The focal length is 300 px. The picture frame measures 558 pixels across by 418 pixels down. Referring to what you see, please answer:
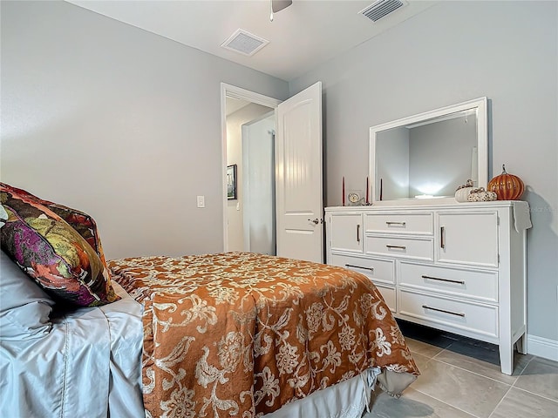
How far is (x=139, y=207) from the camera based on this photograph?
8.93 feet

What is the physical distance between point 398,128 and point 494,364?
1.93 m

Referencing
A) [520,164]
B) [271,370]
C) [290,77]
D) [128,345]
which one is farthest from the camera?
[290,77]

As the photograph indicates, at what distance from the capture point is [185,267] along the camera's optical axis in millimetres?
1649

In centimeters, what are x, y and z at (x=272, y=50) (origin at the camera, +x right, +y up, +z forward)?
(-7, 165, 313)

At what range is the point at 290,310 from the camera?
3.70 feet

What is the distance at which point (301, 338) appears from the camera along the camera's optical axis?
3.75 feet

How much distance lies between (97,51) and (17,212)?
7.32 ft

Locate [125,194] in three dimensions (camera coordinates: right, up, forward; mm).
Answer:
(-1340, 126, 2646)

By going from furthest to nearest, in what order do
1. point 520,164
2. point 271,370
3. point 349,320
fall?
1. point 520,164
2. point 349,320
3. point 271,370

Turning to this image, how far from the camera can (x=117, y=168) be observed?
2611 millimetres

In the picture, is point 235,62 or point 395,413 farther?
point 235,62

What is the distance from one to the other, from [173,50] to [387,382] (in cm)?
320

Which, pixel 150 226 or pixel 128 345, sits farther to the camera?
pixel 150 226

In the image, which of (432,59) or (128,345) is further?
(432,59)

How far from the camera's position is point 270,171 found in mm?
4590

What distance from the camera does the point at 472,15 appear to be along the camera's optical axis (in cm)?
232

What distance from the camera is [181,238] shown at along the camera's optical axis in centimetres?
296

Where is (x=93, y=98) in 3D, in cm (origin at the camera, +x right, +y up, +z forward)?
(-154, 91, 250)

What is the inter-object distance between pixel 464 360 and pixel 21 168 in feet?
11.0

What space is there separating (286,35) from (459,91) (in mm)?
1609

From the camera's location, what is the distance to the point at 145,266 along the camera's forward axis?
1686mm

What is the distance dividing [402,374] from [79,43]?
10.6ft
